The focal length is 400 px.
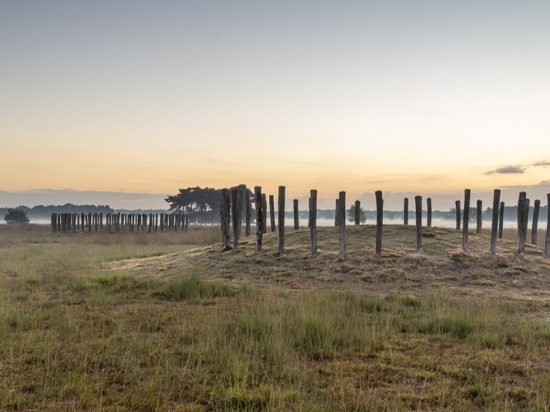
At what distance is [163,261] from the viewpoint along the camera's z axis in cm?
1717

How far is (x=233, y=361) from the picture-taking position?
5273mm

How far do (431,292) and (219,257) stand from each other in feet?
28.0

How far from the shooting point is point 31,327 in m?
7.38

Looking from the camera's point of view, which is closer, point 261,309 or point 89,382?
point 89,382

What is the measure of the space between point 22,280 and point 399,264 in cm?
1227

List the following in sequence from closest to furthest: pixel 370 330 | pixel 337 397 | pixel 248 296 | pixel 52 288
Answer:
1. pixel 337 397
2. pixel 370 330
3. pixel 248 296
4. pixel 52 288

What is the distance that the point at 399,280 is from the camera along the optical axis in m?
12.3

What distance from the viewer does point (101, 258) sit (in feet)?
62.9

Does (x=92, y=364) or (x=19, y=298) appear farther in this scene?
(x=19, y=298)

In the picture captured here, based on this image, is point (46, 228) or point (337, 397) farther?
point (46, 228)

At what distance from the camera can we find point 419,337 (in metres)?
6.85

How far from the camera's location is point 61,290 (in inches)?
449

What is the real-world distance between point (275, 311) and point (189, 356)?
227cm

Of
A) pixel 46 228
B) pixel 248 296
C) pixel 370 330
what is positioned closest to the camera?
pixel 370 330

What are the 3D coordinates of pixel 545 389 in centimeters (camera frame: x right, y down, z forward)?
(321, 218, 467)

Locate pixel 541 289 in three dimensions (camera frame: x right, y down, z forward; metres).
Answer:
(8.08, 2.55, 11.92)

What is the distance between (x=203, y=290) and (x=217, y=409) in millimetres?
6437

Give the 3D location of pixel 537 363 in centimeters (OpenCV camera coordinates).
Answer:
(372, 224, 559)

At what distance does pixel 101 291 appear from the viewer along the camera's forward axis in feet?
35.8

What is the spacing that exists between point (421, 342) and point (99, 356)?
5015 millimetres

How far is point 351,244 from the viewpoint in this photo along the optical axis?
16.5 metres

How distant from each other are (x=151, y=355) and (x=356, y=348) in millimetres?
3122
